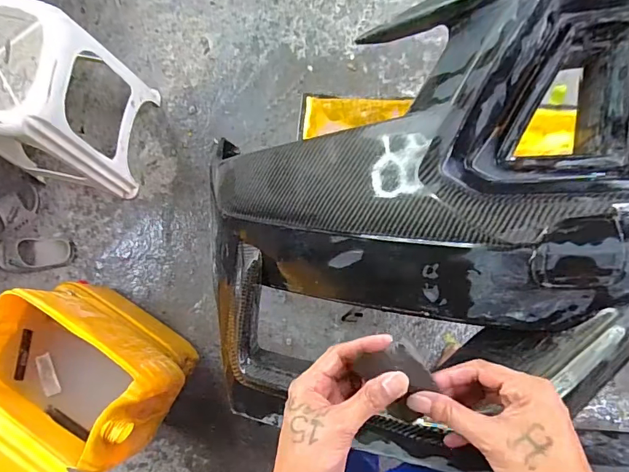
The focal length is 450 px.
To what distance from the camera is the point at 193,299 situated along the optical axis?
1.349 metres

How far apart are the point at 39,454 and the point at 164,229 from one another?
2.311ft

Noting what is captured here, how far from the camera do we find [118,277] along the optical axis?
54.01 inches

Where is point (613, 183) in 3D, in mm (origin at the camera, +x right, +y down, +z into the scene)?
(275, -45, 451)

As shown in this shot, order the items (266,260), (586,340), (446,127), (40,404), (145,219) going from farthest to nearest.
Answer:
(145,219) > (40,404) > (266,260) > (446,127) > (586,340)

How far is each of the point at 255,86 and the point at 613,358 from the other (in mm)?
1254

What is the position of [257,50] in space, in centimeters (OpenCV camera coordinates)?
(-18.3, -56.8, 146.1)

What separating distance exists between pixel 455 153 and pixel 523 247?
0.120 metres

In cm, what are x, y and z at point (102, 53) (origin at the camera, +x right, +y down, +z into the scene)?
(-54.8, -46.3, 117.9)

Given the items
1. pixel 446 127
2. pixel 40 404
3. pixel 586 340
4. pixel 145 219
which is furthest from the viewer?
pixel 145 219

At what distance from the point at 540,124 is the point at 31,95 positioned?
1.020m

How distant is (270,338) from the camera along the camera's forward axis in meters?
1.294

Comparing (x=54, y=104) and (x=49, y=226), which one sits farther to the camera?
(x=49, y=226)

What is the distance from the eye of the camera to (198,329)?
1.334 m

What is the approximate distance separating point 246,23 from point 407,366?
55.00 inches

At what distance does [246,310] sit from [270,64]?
3.253ft

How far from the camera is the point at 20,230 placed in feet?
4.547

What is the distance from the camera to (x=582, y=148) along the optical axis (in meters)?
0.508

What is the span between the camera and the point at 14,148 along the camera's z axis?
132.1 centimetres

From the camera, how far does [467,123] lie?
0.481 metres

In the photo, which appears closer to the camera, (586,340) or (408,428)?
(586,340)

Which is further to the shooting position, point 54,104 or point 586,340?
point 54,104

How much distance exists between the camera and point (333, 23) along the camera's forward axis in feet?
4.819
